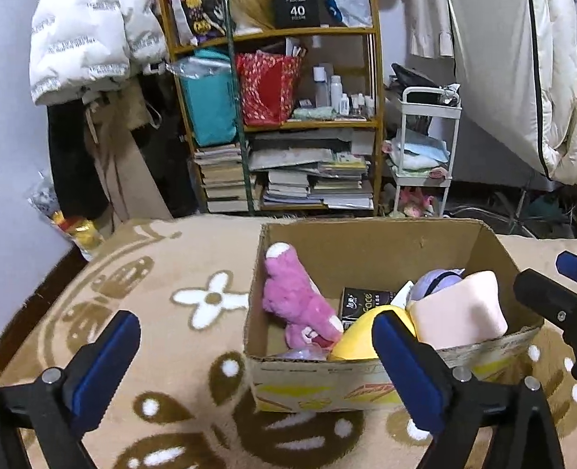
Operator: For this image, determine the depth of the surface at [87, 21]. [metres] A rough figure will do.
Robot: 0.45
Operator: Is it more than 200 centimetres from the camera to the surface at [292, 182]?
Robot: No.
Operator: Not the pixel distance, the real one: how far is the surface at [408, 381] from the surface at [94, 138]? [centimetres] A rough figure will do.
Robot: 104
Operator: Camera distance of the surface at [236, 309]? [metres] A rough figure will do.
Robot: 0.33
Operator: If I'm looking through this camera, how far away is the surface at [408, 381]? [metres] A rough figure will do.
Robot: 0.08
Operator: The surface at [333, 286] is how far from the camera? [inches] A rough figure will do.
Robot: 12
